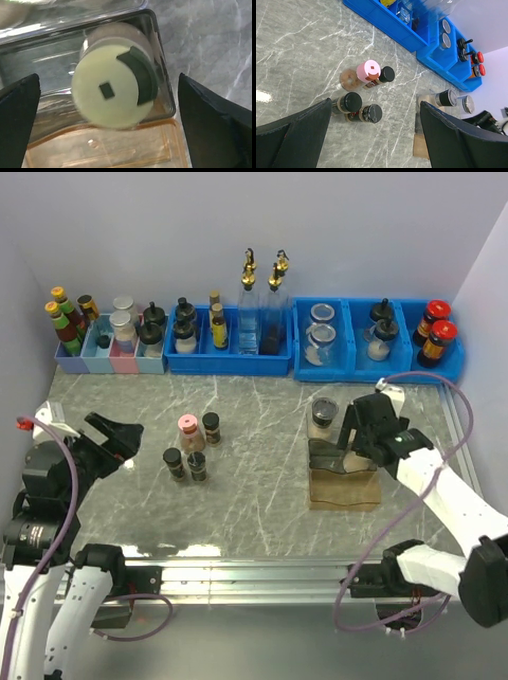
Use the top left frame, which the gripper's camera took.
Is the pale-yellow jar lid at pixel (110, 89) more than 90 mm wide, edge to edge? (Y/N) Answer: N
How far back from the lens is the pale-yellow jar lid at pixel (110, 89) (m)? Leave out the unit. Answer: 0.139
